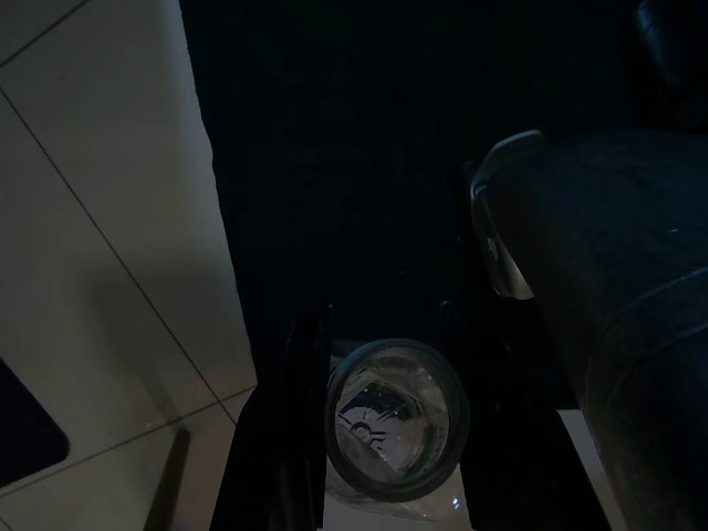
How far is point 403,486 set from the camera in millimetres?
83

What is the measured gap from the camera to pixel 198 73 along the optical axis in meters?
0.61

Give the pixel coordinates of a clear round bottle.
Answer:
(397, 415)

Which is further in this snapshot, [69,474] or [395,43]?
[69,474]

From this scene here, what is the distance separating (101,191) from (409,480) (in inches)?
29.86

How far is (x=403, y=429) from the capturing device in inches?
3.39

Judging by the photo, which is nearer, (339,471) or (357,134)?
(339,471)

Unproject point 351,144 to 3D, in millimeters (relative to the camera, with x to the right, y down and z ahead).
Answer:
(-9, -180, 636)

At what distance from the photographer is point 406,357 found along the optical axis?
8.6cm

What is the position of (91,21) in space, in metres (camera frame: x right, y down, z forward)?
(-0.361, -0.337, 0.593)

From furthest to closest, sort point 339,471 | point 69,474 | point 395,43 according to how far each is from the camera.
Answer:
point 69,474 > point 395,43 > point 339,471

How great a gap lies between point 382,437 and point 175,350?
80.1 cm

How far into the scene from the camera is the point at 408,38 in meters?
0.58

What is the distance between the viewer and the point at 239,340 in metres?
0.79

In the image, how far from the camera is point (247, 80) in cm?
60.7

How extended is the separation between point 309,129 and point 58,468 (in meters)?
0.86

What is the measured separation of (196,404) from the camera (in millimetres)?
858

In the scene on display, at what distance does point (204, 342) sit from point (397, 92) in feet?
1.74
